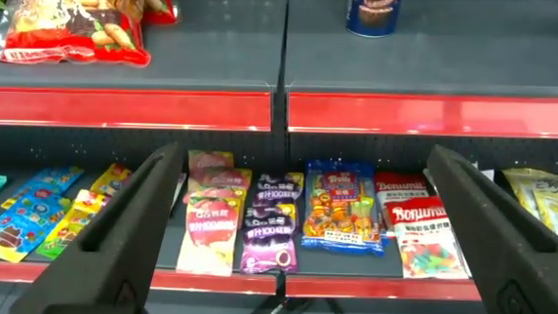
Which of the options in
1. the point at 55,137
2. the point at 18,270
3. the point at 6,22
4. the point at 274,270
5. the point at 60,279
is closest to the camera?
the point at 60,279

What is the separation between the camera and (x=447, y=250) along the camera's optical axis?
0.59 meters

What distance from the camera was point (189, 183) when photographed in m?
0.72

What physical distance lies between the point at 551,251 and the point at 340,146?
665mm

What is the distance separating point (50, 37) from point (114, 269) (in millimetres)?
404

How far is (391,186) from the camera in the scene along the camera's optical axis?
708 millimetres

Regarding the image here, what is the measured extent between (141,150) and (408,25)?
26.04 inches

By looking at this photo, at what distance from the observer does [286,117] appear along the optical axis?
0.33m

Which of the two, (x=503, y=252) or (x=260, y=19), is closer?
(x=503, y=252)

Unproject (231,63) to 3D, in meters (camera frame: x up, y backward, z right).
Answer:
(0.103, -0.360, -0.053)

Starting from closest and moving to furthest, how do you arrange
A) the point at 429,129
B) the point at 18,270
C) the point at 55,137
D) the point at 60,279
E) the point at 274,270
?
the point at 60,279
the point at 429,129
the point at 274,270
the point at 18,270
the point at 55,137

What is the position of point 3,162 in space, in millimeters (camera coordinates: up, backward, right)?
(-15, -872, -750)

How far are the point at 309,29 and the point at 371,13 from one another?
8.2cm

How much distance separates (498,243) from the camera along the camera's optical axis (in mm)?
83

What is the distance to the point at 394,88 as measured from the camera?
1.025 feet

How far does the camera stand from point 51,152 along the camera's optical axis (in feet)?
2.75

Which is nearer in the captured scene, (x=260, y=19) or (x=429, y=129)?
(x=429, y=129)

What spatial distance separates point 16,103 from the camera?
355mm

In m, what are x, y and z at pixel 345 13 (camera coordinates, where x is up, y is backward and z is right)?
(0.210, -0.475, 0.098)

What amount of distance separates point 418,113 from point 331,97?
88 millimetres

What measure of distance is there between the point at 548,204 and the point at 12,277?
3.866 ft

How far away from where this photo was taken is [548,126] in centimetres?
31.4

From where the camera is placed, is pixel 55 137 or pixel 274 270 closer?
pixel 274 270
